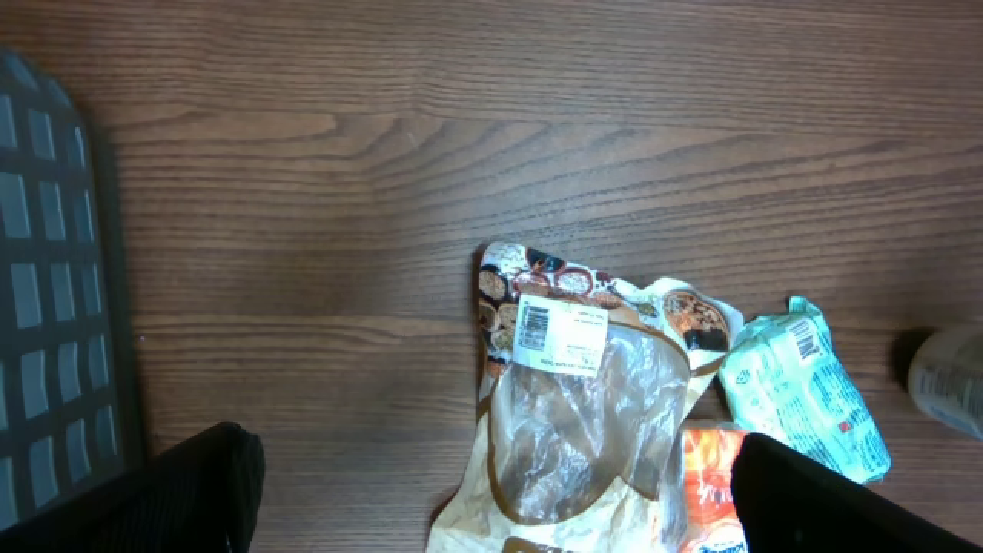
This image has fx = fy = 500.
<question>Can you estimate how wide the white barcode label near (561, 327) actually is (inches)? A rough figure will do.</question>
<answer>2in</answer>
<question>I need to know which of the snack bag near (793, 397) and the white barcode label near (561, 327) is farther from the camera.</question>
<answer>the snack bag</answer>
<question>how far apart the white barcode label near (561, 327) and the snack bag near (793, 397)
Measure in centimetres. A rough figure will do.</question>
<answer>17cm</answer>
